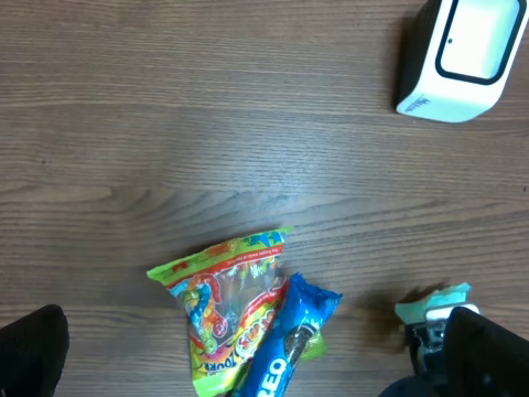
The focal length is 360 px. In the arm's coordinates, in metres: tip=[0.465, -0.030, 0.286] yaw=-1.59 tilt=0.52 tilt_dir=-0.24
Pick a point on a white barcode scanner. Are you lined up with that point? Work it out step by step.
White barcode scanner: at (467, 31)
Where the gripper would land: (216, 246)
Offset right in the image ≈ 0.234 m
Offset up in the image ≈ 0.209 m
Image right, in the arm's axes = (cos(yaw), sin(yaw)) = (cos(-1.59), sin(-1.59)) = (-0.019, -1.000)
Image up, in the arm's axes = (-sin(yaw), cos(yaw)) = (1.000, -0.019)
Move = offset right * image right + offset up * image up = 0.234 * (-0.019, -1.000) + 0.209 * (1.000, -0.019) = (0.205, -0.238) m
New position = tip + move = (0.465, -0.030) + (0.205, -0.238) = (0.670, -0.268) m
Distance to move = sqrt(0.205^2 + (-0.238)^2) = 0.314 m
Lined up (within 0.02 m)? 0.314 >= 0.02, so no
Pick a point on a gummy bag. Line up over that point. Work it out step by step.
Gummy bag: at (225, 281)
Where the gripper would land: (216, 246)
Offset right in the image ≈ 0.008 m
Offset up in the image ≈ -0.031 m
Image right, in the arm's axes = (cos(yaw), sin(yaw)) = (cos(-1.59), sin(-1.59)) = (-0.019, -1.000)
Image up, in the arm's axes = (-sin(yaw), cos(yaw)) = (1.000, -0.019)
Move = offset right * image right + offset up * image up = 0.008 * (-0.019, -1.000) + (-0.031) * (1.000, -0.019) = (-0.031, -0.007) m
New position = tip + move = (0.465, -0.030) + (-0.031, -0.007) = (0.434, -0.037) m
Distance to move = sqrt((-0.031)^2 + (-0.007)^2) = 0.032 m
Already lined up (within 0.02 m)? 0.032 >= 0.02, so no
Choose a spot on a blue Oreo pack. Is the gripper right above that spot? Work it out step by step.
Blue Oreo pack: at (311, 302)
Where the gripper would land: (216, 246)
Offset right in the image ≈ 0.090 m
Offset up in the image ≈ -0.052 m
Image right, in the arm's axes = (cos(yaw), sin(yaw)) = (cos(-1.59), sin(-1.59)) = (-0.019, -1.000)
Image up, in the arm's axes = (-sin(yaw), cos(yaw)) = (1.000, -0.019)
Move = offset right * image right + offset up * image up = 0.090 * (-0.019, -1.000) + (-0.052) * (1.000, -0.019) = (-0.054, -0.089) m
New position = tip + move = (0.465, -0.030) + (-0.054, -0.089) = (0.411, -0.119) m
Distance to move = sqrt((-0.054)^2 + (-0.089)^2) = 0.104 m
Lined up (within 0.02 m)? 0.104 >= 0.02, so no
